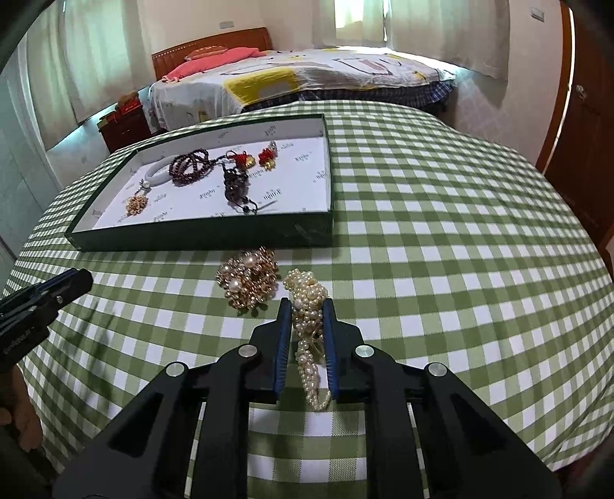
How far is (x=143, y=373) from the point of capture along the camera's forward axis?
11.9cm

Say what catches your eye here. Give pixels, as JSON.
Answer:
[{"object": "pearl bracelet", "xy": [307, 292]}]

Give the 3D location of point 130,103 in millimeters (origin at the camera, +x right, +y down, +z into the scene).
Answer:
(-1582, -1289, 1372)

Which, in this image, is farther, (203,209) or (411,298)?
(203,209)

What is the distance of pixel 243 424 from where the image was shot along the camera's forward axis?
0.051m

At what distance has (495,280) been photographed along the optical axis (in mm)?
146

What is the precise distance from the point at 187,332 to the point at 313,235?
0.372 feet

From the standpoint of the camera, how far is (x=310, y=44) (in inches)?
65.90

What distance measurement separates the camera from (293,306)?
0.398 feet

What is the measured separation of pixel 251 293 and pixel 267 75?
633 mm

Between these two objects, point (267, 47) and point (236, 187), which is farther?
point (267, 47)

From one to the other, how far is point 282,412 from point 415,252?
14.6 cm

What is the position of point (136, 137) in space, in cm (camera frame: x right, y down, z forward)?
(-155.3, -100.0, 157.0)

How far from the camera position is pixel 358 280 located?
0.524 ft

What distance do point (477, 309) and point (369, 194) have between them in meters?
0.144

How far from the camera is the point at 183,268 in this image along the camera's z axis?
0.583ft

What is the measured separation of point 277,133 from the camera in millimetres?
307

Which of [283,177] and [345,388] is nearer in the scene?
[345,388]
